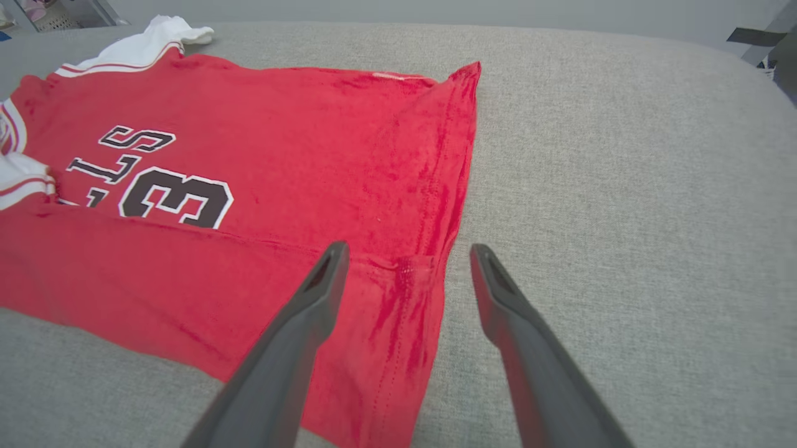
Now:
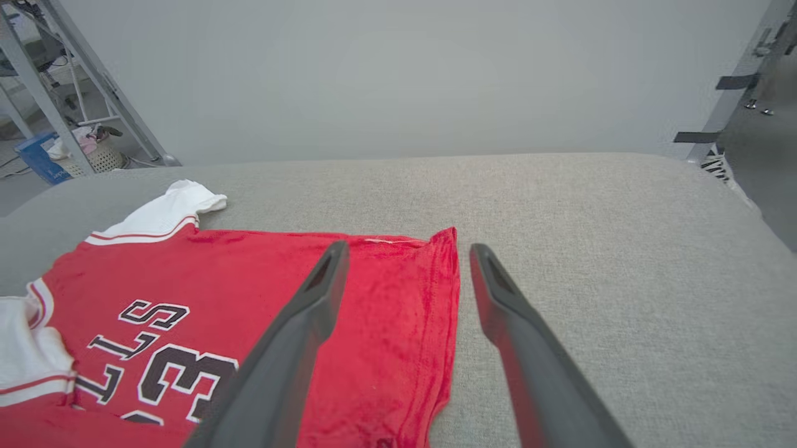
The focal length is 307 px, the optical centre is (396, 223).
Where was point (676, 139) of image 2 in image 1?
[731, 37]
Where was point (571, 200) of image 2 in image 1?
[600, 87]
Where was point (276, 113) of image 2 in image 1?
out of view
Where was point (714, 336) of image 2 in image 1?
[742, 266]
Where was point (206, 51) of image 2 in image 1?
out of view
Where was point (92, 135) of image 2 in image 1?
[40, 0]
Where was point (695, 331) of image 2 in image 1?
[722, 258]
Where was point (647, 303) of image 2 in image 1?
[671, 219]
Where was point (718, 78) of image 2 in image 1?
out of view
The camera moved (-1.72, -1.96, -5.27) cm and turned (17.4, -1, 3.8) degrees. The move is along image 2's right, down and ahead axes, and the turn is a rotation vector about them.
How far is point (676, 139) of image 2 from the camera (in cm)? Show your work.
In image 1: (731, 37)
Lens distortion: too large to triangulate
Depth by eye ≈ 51.3 cm
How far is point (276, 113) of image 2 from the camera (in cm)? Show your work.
In image 1: out of view, so can't triangulate
Depth by eye ≈ 64.3 cm
